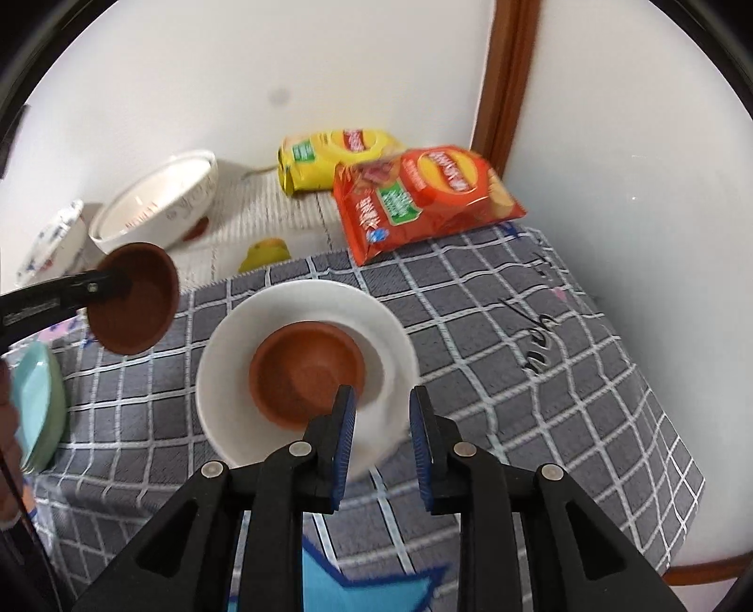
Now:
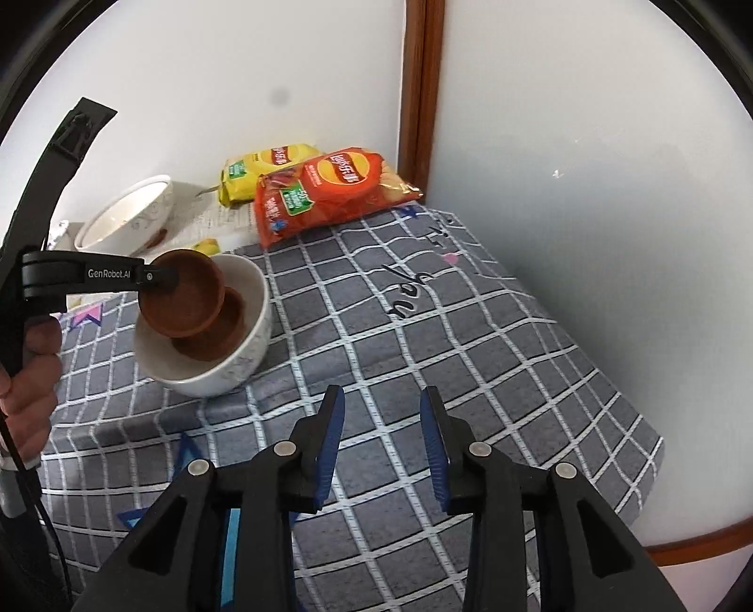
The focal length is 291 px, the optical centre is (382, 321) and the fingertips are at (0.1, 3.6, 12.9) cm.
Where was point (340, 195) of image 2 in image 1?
[450, 205]
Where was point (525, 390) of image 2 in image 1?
[629, 447]
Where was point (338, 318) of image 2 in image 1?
[470, 371]
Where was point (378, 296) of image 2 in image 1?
[509, 344]
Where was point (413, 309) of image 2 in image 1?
[546, 362]
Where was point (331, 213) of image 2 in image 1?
[437, 226]
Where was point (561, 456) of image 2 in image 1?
[646, 504]
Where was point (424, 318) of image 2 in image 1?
[555, 373]
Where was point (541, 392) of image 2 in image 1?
[639, 448]
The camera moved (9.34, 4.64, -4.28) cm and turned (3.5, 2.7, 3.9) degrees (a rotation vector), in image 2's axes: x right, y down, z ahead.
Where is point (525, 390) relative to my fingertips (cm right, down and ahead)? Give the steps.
Same point in image 1: (629, 447)
Lens distortion: too large to triangulate
Depth by eye ≈ 20.7 cm
Right of the camera ≈ 11.4 cm
Down from the camera ≈ 5.6 cm
Offset = (right, down, depth) − fingertips = (11.4, 5.6, 20.7) − (0.1, 3.6, 12.9) = (11.3, 2.0, 7.8) cm
Between the fingers? no
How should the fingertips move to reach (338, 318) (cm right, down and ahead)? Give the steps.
Same point in image 1: (470, 371)
Lens distortion: small
Without the rotation = (470, 371) rotated by (-3.5, -2.7, -3.9) degrees = (460, 383)
Disparity in x = 460 − 338 = 122 px
Pixels from centre = 460 − 382 = 78 px
Depth = (focal length × move right − pixels from centre × move ahead) ÷ disparity = (291 × 9.34 − 78 × (-4.28)) ÷ 122 = (2717.94 − (-333.84)) ÷ 122 = 3051.78 ÷ 122 = 25.0 cm
Right of the camera = (x − centre x) × depth ÷ focal length = (338 − 382) × 25.0 ÷ 291 = -3.8 cm
Down from the camera = (y − centre y) × depth ÷ focal length = (318 − 321) × 25.0 ÷ 291 = -0.3 cm
Offset = (right, down, depth) − fingertips = (-3.8, -0.3, 25.0) − (0.1, 3.6, 12.9) = (-3.9, -3.9, 12.1) cm
Between the fingers? no
